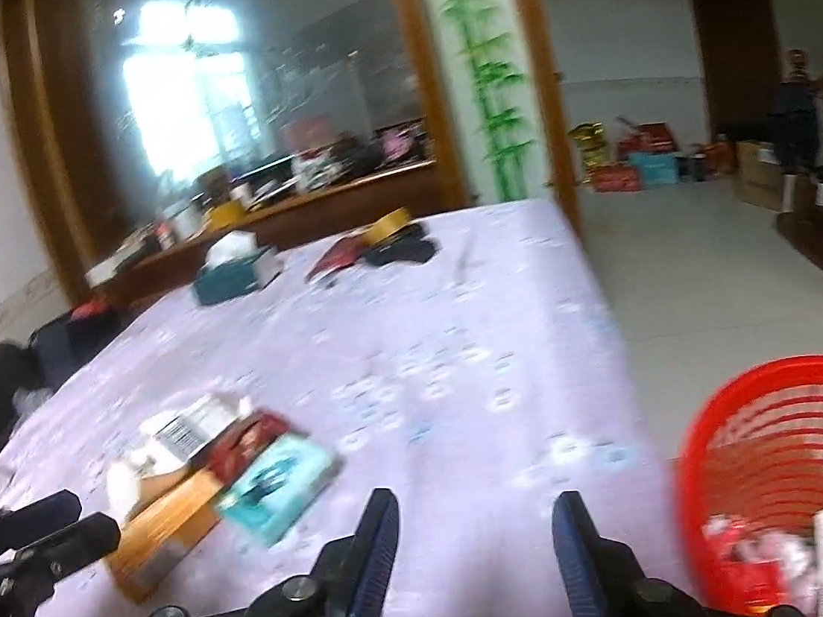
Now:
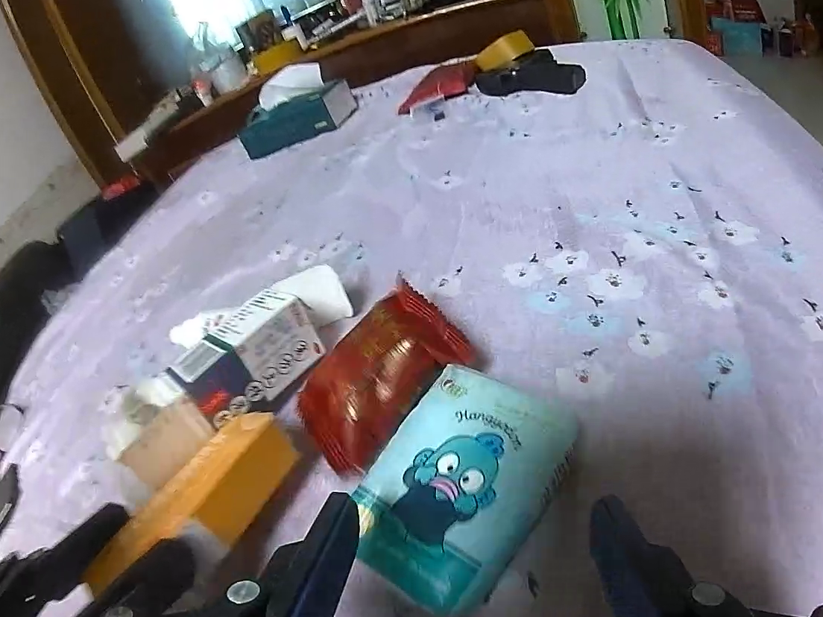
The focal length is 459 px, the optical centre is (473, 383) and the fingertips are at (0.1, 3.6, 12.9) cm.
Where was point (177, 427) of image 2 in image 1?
[165, 470]
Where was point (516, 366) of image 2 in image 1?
[321, 439]
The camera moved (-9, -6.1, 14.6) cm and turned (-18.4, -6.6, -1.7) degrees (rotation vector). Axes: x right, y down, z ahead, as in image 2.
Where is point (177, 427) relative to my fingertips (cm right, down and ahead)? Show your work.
Same point in image 1: (165, 470)
Lens distortion: too large to triangulate
Estimated depth ≈ 16.4 cm
Right of the camera ≈ -12.5 cm
Down from the camera ≈ 1.9 cm
From the fingertips = (right, down, depth) - fingertips = (-12.5, 1.9, 16.4) - (0.1, 3.6, 12.9) = (-12.6, -1.7, 3.5) cm
Is that point where the fingertips would close? no
